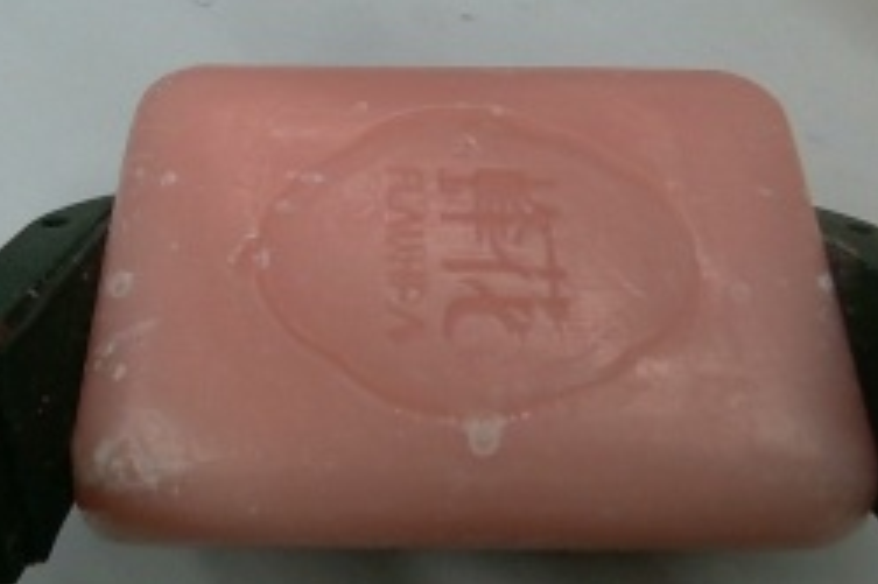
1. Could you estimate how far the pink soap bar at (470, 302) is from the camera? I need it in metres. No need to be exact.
Around 0.07 m.
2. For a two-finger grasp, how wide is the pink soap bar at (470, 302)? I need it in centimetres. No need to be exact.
Around 5 cm.
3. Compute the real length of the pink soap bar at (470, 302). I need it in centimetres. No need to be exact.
Around 7 cm.
